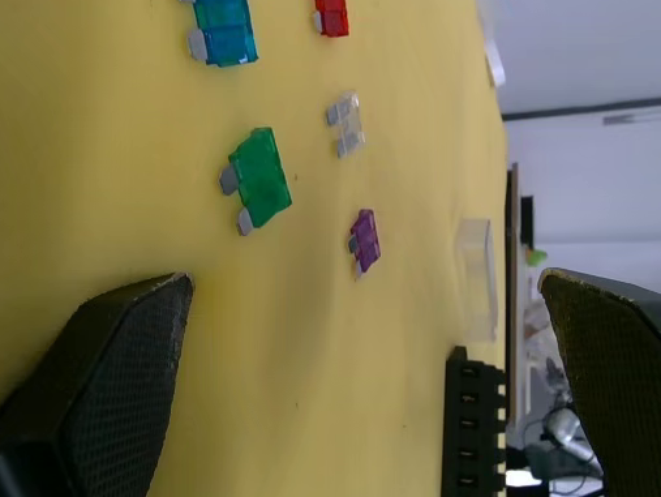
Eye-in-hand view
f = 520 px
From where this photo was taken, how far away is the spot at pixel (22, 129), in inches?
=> 2.6 inches.
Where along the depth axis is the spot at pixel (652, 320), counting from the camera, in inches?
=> 2.7 inches.
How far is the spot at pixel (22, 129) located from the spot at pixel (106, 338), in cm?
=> 2.9 centimetres.
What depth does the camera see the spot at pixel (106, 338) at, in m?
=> 0.063 metres.
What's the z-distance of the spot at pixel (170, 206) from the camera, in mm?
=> 90 millimetres.
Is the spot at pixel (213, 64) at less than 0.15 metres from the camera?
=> Yes.
